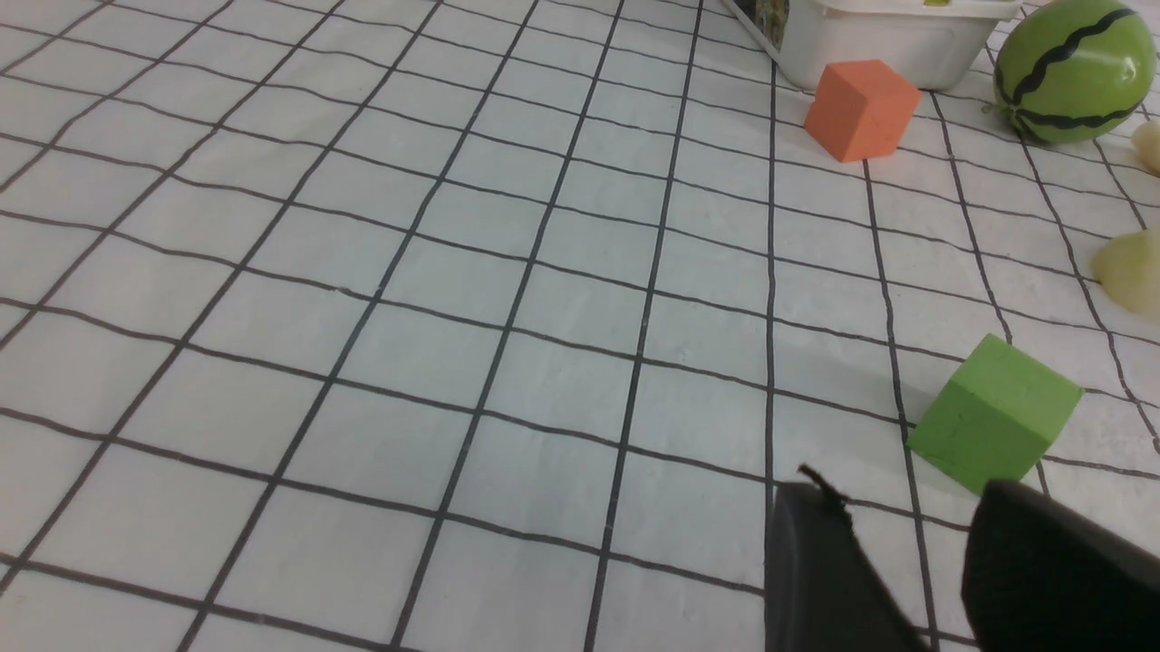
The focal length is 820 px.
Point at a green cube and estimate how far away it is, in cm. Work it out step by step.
Pixel: (991, 416)
Edges: (951, 478), (1038, 362)
Apparent span = sqrt((1038 - 951)^2 + (478 - 362)^2) = 145 px
Actual span ≈ 4.8 cm
Distance = focal length * actual span / apparent span = 820 * 4.8 / 145 = 27.1 cm
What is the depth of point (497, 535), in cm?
22.7
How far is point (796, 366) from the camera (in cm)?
30.2
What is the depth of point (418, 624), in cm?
20.5
